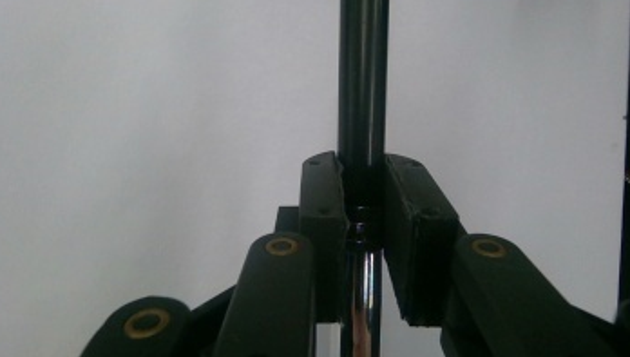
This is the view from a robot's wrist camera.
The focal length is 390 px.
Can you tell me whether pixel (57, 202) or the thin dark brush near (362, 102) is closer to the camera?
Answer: thin dark brush near (362, 102)
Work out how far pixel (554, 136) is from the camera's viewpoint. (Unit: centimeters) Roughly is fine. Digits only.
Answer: 21
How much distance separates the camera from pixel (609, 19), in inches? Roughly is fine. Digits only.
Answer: 9
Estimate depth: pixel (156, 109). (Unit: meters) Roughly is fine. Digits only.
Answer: 0.18
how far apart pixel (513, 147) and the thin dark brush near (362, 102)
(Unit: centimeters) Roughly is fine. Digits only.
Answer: 15
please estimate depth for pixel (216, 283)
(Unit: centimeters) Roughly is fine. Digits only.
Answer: 16
